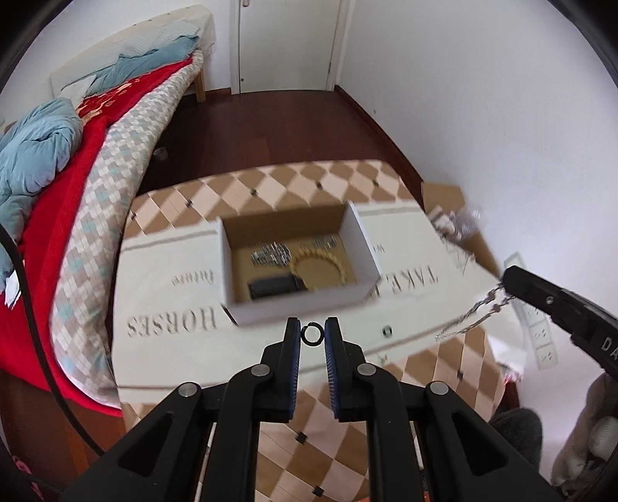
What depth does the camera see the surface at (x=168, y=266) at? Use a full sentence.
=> The distance from the camera to the surface at (x=168, y=266) is 31.1 cm.
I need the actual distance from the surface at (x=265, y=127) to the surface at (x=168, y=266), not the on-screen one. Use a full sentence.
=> The real-world distance between the surface at (x=265, y=127) and the surface at (x=168, y=266) is approximately 133.5 cm.
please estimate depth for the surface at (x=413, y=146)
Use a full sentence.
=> The z-distance from the camera to the surface at (x=413, y=146) is 108.8 cm.
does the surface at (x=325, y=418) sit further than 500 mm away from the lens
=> No.
